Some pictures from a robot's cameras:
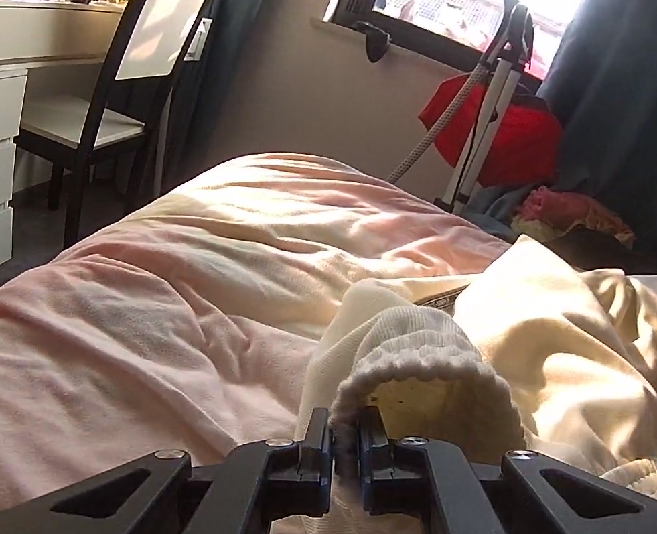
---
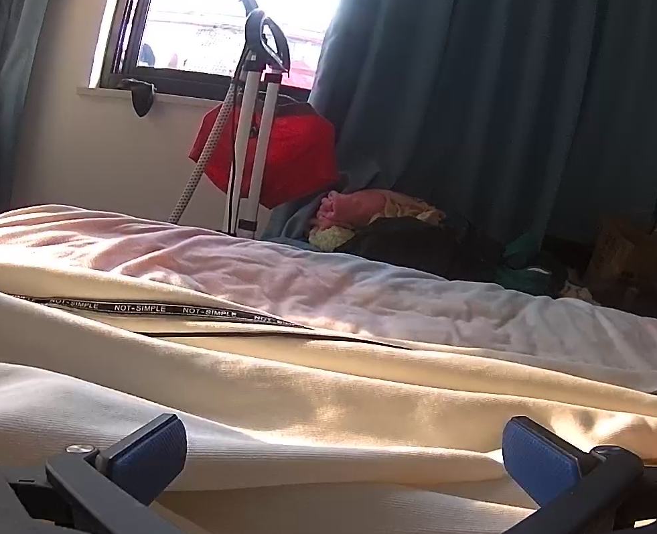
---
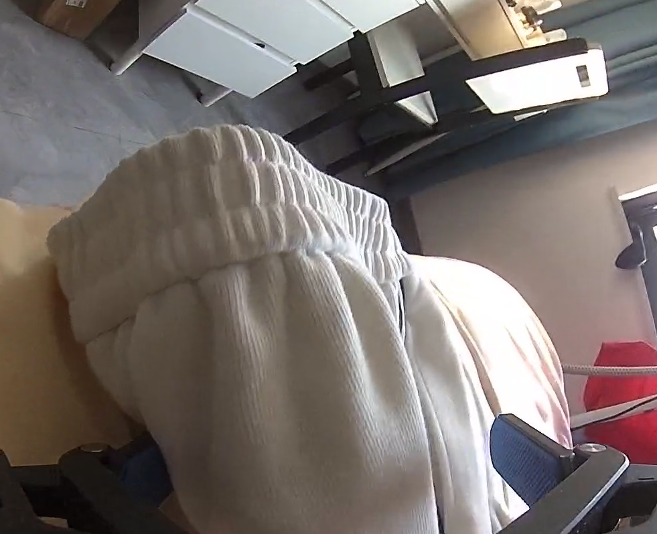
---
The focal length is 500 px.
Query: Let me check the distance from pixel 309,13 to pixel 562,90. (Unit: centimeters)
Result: 72
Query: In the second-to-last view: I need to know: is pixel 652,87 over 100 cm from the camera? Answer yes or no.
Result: Yes.
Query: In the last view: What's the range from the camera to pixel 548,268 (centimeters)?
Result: 169
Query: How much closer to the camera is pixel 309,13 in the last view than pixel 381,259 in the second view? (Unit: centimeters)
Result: 24
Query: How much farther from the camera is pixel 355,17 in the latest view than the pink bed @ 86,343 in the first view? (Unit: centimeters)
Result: 72
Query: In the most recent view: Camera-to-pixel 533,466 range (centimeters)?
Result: 11
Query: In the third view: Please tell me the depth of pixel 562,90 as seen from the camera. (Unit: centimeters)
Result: 120
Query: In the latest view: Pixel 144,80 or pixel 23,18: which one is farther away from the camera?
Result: pixel 144,80
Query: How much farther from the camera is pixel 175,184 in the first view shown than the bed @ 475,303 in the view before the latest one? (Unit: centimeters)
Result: 132
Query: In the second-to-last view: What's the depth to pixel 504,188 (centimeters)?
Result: 171
